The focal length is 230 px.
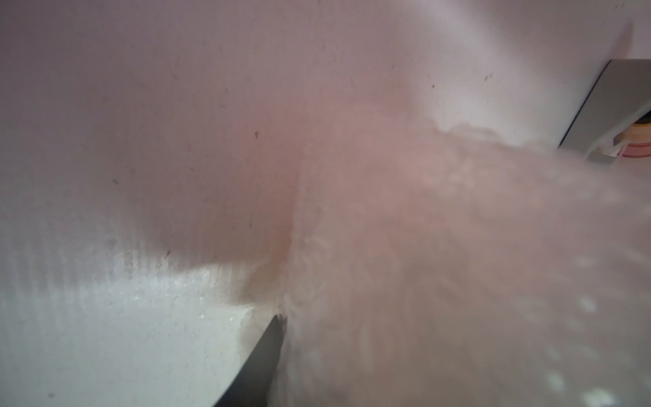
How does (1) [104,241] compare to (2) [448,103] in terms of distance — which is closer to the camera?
(1) [104,241]

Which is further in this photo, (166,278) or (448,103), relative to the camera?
(448,103)

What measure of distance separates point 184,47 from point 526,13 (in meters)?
0.20

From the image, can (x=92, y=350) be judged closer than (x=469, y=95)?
Yes

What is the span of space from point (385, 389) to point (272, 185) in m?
0.09

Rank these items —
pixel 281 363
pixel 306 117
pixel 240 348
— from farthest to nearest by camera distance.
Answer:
pixel 240 348
pixel 306 117
pixel 281 363

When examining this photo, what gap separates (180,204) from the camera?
87 mm

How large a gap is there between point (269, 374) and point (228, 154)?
2.82 inches

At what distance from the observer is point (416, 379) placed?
3.91 inches

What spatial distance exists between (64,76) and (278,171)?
0.219ft

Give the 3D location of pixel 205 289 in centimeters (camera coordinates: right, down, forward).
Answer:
(-5.6, 3.9, 10.6)

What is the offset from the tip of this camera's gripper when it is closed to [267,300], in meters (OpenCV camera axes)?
(-0.033, 0.002, 0.031)

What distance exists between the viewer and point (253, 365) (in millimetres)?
68

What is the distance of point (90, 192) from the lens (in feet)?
0.24

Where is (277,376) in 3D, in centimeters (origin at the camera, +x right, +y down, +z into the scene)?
(-1.6, 5.4, 7.4)

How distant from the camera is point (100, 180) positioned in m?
0.07

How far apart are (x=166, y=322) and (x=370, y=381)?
90 millimetres

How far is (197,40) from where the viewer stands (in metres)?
0.07

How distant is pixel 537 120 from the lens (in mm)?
207

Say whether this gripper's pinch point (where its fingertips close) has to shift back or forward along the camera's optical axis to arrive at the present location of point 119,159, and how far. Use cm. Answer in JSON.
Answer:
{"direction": "back", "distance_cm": 2.2}

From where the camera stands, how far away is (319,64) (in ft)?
0.30

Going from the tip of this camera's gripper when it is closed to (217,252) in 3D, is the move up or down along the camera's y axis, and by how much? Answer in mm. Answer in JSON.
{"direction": "up", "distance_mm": 28}

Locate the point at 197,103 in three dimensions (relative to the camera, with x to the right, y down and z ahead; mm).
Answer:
(-44, -31, 78)

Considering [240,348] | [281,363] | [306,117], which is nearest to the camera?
[281,363]

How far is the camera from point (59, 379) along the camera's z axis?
3.43 inches

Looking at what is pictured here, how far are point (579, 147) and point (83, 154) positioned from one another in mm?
383

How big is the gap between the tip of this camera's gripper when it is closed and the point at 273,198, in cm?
5.8
